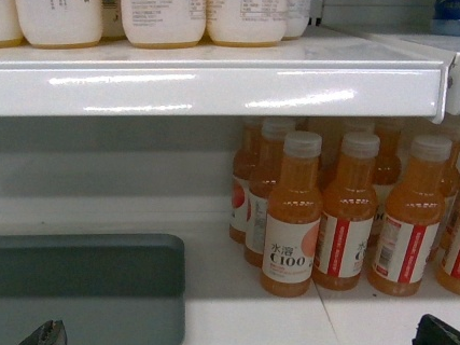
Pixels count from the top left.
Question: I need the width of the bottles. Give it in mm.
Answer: approximately 61 millimetres

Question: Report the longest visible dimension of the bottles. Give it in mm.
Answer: approximately 195 millimetres

